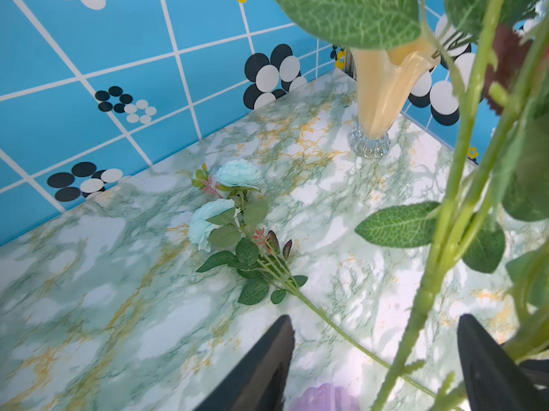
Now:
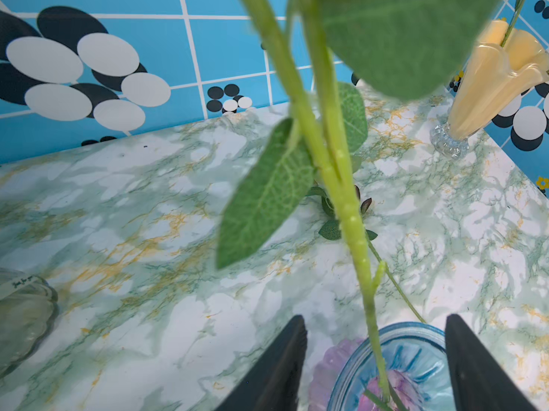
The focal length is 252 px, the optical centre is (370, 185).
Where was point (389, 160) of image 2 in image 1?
[307, 185]
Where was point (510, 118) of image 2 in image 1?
[426, 97]
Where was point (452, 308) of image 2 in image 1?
[402, 325]
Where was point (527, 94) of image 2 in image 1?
[434, 70]
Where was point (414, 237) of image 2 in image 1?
[349, 263]
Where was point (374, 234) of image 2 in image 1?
[303, 278]
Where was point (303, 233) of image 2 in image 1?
[220, 310]
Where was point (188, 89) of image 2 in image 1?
[19, 189]
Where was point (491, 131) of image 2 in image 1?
[414, 114]
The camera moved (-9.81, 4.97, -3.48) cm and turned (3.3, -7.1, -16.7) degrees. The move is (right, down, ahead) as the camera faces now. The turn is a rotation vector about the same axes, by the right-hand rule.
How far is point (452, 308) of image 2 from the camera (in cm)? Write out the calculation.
Same point in image 1: (402, 325)
Lens distortion: small, but non-square pixels can throw off triangulation
Estimated depth ≈ 39.6 cm
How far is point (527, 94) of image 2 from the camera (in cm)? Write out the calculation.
Same point in image 1: (434, 70)
Lens distortion: small, but non-square pixels can throw off triangulation
Estimated depth ≈ 61.9 cm
